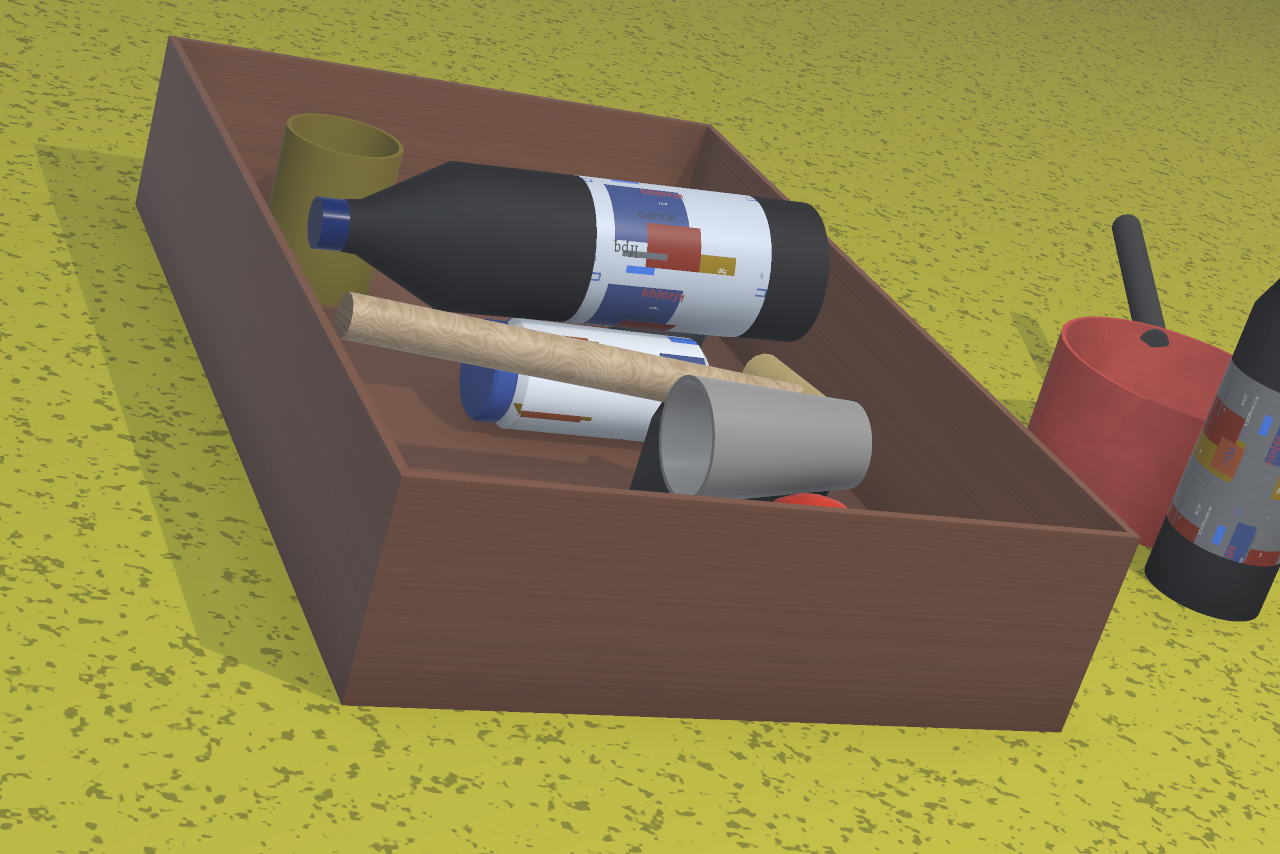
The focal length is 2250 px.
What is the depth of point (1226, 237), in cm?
225.5
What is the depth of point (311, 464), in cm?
110.1
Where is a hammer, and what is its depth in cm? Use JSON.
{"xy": [538, 350], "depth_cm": 120.5}
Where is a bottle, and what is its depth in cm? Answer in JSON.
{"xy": [588, 250], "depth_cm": 130.3}
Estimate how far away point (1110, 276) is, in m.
2.012
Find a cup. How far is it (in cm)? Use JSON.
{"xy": [759, 440], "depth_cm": 116.3}
